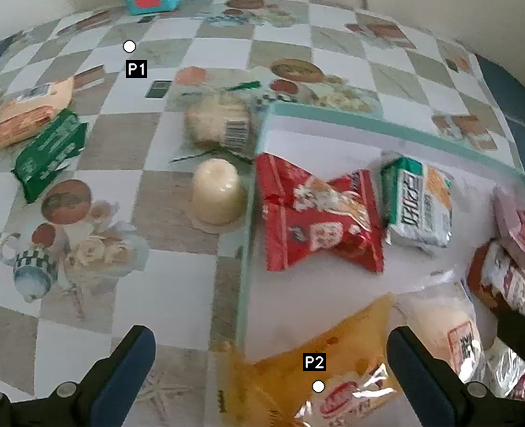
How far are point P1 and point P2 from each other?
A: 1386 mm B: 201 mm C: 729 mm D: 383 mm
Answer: D: 383 mm
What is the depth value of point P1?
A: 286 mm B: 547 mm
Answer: A: 286 mm
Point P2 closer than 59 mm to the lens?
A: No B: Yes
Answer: A: No
